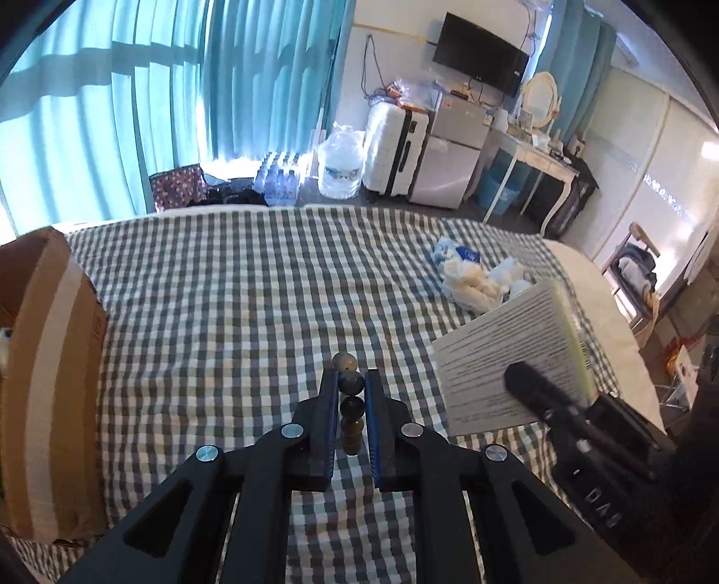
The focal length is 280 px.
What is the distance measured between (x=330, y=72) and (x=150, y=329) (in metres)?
1.820

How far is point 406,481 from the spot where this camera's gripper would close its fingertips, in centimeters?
6.9

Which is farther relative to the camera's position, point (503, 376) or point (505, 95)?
point (505, 95)

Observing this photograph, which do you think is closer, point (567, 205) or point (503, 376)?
point (503, 376)

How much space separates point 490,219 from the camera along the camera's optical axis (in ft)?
5.860

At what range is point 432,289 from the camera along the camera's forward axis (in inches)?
13.90

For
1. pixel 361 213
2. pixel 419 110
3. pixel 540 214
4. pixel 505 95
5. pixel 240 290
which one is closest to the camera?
pixel 240 290

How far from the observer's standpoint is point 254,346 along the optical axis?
0.267m

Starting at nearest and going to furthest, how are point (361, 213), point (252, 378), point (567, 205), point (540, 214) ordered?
point (252, 378) → point (361, 213) → point (567, 205) → point (540, 214)

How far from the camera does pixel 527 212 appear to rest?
202.8cm

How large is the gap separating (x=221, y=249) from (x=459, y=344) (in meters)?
0.304

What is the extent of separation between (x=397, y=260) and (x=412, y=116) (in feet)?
4.221

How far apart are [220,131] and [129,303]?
1.794m

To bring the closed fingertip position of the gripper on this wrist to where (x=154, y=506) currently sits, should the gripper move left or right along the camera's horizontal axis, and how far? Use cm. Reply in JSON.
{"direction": "left", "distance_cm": 4.7}

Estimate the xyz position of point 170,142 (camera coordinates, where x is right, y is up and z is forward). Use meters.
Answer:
(-0.993, 0.922, 1.101)

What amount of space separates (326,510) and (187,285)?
282 millimetres

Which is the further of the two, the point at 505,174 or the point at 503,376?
the point at 505,174

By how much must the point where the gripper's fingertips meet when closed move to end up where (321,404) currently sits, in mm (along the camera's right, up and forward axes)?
(-9, 1, -38)

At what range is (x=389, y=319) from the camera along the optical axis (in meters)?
0.318

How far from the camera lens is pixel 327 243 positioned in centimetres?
36.5

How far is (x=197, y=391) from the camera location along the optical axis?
0.225 meters

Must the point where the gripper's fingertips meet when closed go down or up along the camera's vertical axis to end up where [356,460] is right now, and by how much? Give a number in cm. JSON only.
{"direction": "down", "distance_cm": 9.9}

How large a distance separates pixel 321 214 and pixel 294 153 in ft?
4.703

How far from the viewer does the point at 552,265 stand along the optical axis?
17.47 inches

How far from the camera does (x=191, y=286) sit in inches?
11.51

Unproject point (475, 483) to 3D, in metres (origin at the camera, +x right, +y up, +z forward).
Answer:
(0.036, -0.049, 0.060)

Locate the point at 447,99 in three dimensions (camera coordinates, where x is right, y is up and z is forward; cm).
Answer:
(54.3, 114.7, 112.9)
